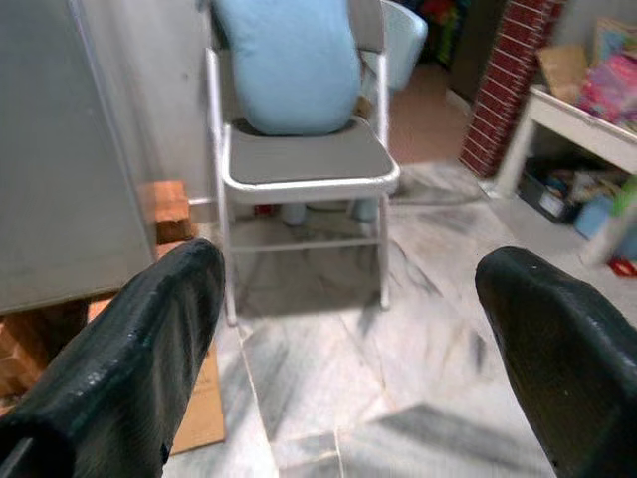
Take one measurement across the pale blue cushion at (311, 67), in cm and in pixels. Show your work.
Physical span ≈ 28.7 cm
Endpoints: (234, 67), (359, 67)
Apparent span = 359 − 234 = 125 px
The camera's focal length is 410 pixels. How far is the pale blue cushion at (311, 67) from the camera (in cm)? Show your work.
Depth = focal length × physical span ÷ apparent span = 410 × 28.7 ÷ 125 = 94.1 cm
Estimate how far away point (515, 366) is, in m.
0.09
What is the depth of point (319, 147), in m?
0.94
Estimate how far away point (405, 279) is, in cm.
118.5
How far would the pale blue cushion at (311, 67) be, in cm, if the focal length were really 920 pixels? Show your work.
Depth = focal length × physical span ÷ apparent span = 920 × 28.7 ÷ 125 = 211.2 cm
